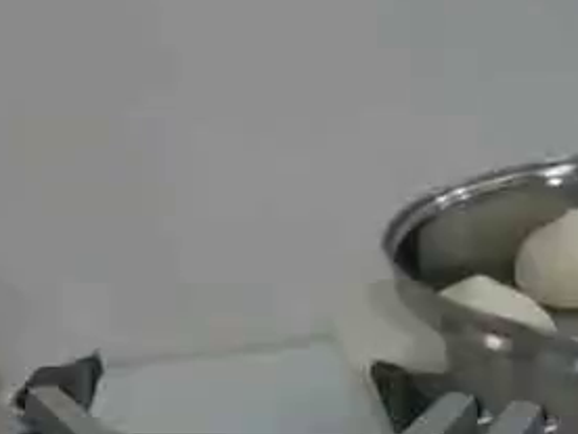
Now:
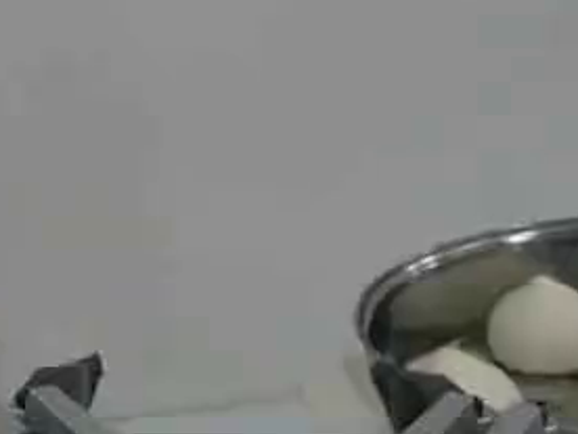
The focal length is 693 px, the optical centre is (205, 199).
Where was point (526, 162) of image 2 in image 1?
[556, 104]
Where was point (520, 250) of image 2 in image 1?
[554, 185]
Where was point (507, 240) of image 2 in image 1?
[542, 174]
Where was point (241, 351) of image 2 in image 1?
[257, 295]
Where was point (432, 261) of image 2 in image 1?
[463, 192]
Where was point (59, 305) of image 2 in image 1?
[73, 246]
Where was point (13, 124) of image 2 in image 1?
[26, 60]
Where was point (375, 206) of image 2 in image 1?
[398, 148]
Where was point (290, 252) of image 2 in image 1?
[308, 195]
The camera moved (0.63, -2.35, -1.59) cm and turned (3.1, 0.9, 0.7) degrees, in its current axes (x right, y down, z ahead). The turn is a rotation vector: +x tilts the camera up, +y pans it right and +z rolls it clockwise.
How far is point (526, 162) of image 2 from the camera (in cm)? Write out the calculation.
Match in image 1: (556, 104)
Lens distortion: small
Corrected for the turn = (556, 104) rotated by (-3.1, -0.9, -0.7) degrees = (539, 138)
Shift in y = 138 − 162 = -24 px
Pixels from centre = 138 − 199 = -61 px
Depth = (focal length × move down − pixels from centre × move ahead) / shift = (693 × (-2.35) − (-61) × (-1.59)) / (-24) = (-1628.55 − 96.99) / (-24) = -1725.54 / (-24) = 71.9 cm
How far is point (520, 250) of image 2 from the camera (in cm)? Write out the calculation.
Match in image 1: (554, 185)
Lens distortion: small
Corrected for the turn = (554, 185) rotated by (-3.1, -0.9, -0.7) degrees = (541, 218)
Shift in y = 218 − 250 = -32 px
Pixels from centre = 218 − 199 = 19 px
Depth = (focal length × move down − pixels from centre × move ahead) / shift = (693 × (-2.35) − 19 × (-1.59)) / (-32) = (-1628.55 − (-30.21)) / (-32) = -1598.34 / (-32) = 49.9 cm
